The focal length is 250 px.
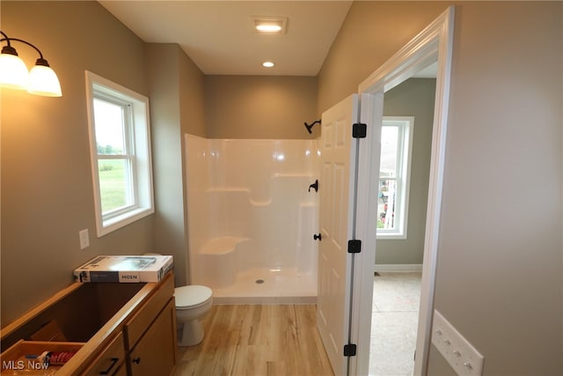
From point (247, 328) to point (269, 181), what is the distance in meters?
1.80

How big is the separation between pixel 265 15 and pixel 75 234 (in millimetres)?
1977

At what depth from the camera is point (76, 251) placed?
154cm

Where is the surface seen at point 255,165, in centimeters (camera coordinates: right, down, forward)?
(-36, -32, 347)

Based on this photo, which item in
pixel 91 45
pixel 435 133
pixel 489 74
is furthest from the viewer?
pixel 91 45

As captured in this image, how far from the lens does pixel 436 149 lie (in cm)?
79

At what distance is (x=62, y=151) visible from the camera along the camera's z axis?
144 centimetres

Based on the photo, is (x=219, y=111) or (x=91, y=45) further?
(x=219, y=111)

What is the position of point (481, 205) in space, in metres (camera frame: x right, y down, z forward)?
(0.53, 0.05, 0.66)

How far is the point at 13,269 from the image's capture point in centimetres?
116

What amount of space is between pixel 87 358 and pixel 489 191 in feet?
4.98

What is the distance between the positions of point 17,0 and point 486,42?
6.27ft

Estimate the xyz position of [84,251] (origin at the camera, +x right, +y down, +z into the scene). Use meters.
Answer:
(-1.26, 0.41, 1.60)

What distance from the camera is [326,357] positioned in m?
2.09

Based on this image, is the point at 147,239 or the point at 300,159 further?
the point at 300,159

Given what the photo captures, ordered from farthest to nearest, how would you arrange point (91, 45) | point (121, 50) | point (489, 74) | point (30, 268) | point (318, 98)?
1. point (318, 98)
2. point (121, 50)
3. point (91, 45)
4. point (30, 268)
5. point (489, 74)

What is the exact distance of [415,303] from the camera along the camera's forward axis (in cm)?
285

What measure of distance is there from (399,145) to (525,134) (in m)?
3.22

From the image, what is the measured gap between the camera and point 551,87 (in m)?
0.50

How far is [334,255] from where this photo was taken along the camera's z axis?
73.6 inches

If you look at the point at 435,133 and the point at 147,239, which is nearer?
the point at 435,133

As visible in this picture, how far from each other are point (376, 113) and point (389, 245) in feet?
8.81

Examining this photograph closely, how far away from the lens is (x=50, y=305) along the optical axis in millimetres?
1307
